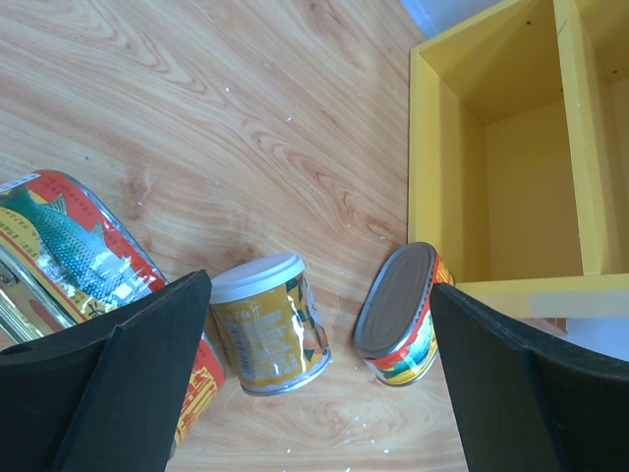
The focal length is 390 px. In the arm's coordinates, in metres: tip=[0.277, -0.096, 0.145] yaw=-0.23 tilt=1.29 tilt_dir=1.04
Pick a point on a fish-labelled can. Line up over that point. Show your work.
Fish-labelled can: pixel (394, 333)
Spot straight below the gripper: (162, 308)
Error right in the picture: about 0.187 m
Error up in the picture: about -0.008 m
Picture right, in the arm's axes = (cos(yaw), sin(yaw)) = (cos(-0.23), sin(-0.23)) = (0.974, -0.228)
Picture up, in the arm's axes = (-sin(yaw), cos(yaw)) = (0.228, 0.974)
Move = error right * picture right + error up * picture up = 0.187 * (0.974, -0.228) + (-0.008) * (0.228, 0.974) = (0.180, -0.050) m
Target = tip + move = (0.277, -0.096) + (0.180, -0.050) = (0.457, -0.146) m
Distance to move = sqrt(0.180^2 + (-0.050)^2) = 0.187 m
Lined up to begin with (within 0.02 m)? 0.187 >= 0.02, so no
